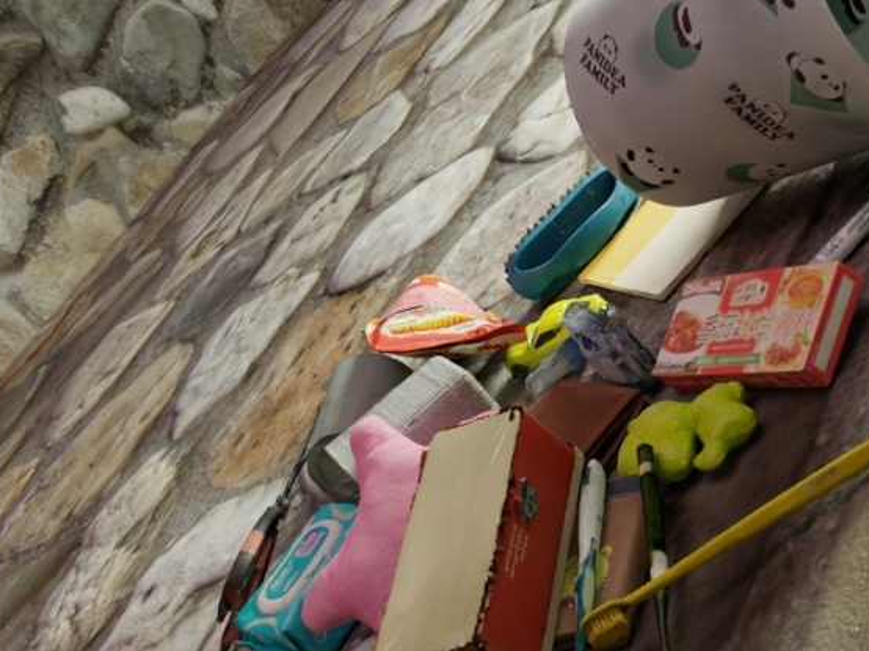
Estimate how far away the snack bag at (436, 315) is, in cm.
120.0
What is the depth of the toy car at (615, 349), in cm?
103.2
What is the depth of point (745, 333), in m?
0.91
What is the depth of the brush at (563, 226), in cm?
123.1
